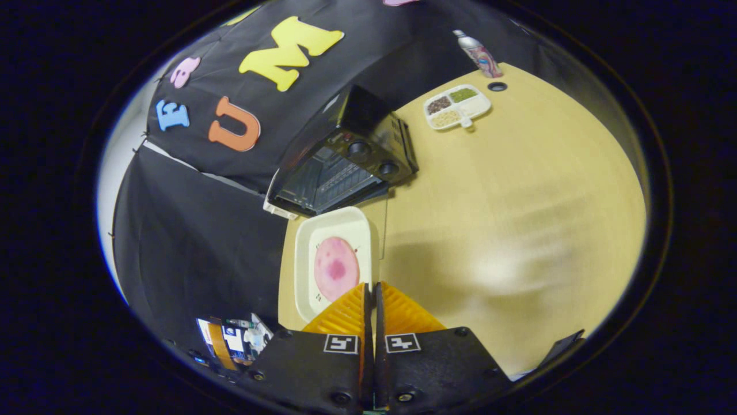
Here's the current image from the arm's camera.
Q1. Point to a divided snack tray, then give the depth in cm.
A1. (458,106), 32.1 centimetres

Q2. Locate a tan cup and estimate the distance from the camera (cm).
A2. I don't see the tan cup anywhere in the frame.

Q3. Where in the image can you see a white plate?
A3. (331,222)

